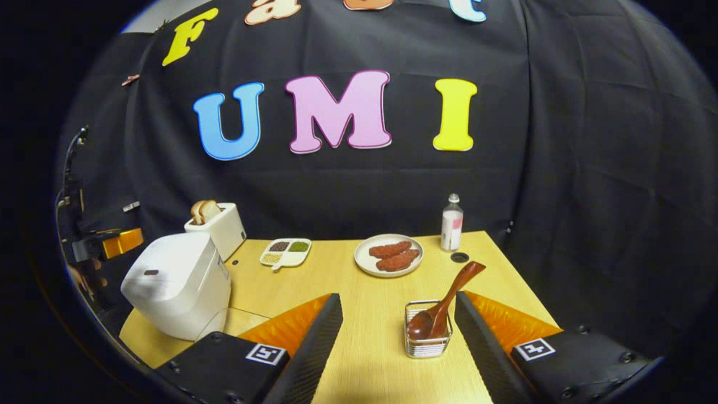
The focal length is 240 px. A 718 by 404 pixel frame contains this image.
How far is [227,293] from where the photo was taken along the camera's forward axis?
490mm

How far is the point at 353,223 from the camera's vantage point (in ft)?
2.937

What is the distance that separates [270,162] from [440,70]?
2.419ft

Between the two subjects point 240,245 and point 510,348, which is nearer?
point 510,348

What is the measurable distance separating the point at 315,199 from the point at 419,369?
0.711 meters

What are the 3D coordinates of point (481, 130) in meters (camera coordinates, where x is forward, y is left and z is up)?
(0.770, -0.466, 0.316)

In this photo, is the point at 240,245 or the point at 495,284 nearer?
the point at 495,284

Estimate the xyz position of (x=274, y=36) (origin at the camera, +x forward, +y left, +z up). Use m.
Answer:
(0.622, 0.363, 0.701)

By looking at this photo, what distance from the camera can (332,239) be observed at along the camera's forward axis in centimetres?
92.0

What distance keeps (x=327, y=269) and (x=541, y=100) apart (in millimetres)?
1080

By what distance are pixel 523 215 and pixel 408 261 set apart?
631mm

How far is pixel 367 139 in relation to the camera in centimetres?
78.4

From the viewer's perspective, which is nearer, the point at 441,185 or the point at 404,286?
the point at 404,286

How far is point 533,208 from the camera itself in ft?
2.547

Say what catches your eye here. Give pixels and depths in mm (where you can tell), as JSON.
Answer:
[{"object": "yellow table", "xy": [365, 363], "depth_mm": 324}, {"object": "clear rice box", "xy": [230, 320]}, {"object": "wooden spoon", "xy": [446, 300], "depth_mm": 329}, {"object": "cooker", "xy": [174, 284]}, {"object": "wire chopstick holder", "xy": [427, 343]}, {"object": "small bottle", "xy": [451, 223], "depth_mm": 622}]

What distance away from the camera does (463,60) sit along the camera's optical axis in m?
0.673

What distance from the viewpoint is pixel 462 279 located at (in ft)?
1.053

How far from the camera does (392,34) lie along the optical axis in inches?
25.22
